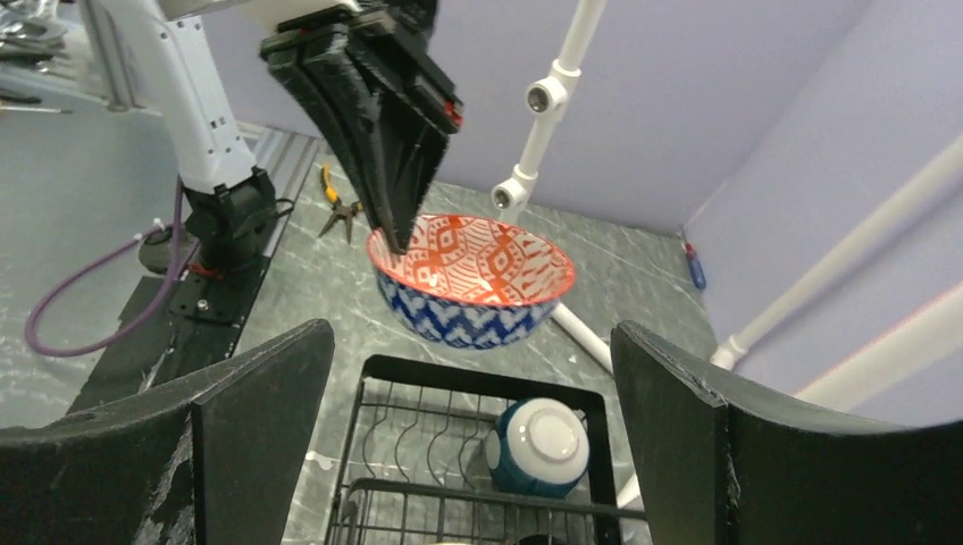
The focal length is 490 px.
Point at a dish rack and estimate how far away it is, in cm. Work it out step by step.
Position in the image: (429, 430)
Edge pixels: (343, 450), (609, 450)
Apparent size = 609 − 343 = 266 px
Physical size ≈ 29.3 cm
Depth = focal length × physical size / apparent size = 490 × 29.3 / 266 = 54.0 cm
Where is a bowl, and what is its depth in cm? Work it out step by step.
Position in the image: (536, 442)
Edge pixels: (485, 448), (588, 448)
Apparent size = 588 − 485 = 103 px
Physical size ≈ 11.2 cm
Depth = focal length × physical size / apparent size = 490 × 11.2 / 103 = 53.3 cm
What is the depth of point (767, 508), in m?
0.066
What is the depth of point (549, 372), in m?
0.680
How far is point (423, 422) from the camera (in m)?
0.580
